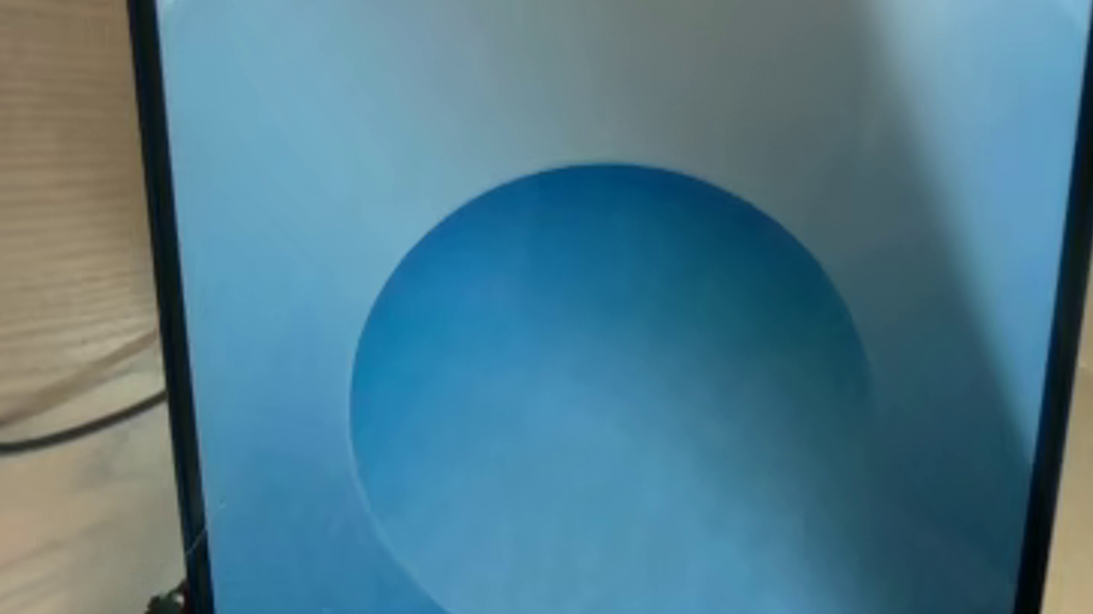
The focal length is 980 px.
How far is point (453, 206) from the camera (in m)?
0.080
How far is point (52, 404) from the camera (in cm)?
34.3
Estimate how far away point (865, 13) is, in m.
0.075
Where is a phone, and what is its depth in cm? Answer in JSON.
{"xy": [627, 64], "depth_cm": 7.7}
